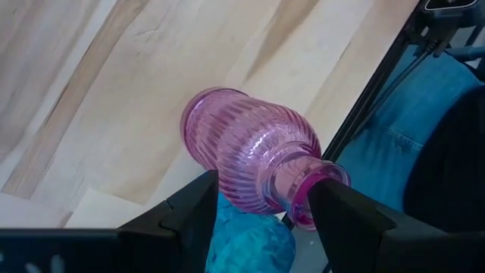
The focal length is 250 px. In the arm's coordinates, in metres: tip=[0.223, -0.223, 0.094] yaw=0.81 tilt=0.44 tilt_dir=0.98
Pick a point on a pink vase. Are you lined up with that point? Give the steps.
Pink vase: at (254, 155)
Where the gripper would land: (266, 181)
Error right in the image ≈ -0.002 m
Error up in the image ≈ 0.009 m
Image right, in the arm's axes = (cos(yaw), sin(yaw)) = (cos(0.81), sin(0.81)) = (0.689, 0.724)
Image up, in the arm's axes = (-sin(yaw), cos(yaw)) = (-0.724, 0.689)
Move = error right × image right + error up × image up = -0.002 × (0.689, 0.724) + 0.009 × (-0.724, 0.689) = (-0.008, 0.005) m
Target = tip + move = (0.223, -0.223) + (-0.008, 0.005) = (0.215, -0.218) m
Length of the move = √((-0.008)² + 0.005²) = 0.009 m
Lined up (within 0.02 m)? 0.009 < 0.02, so yes
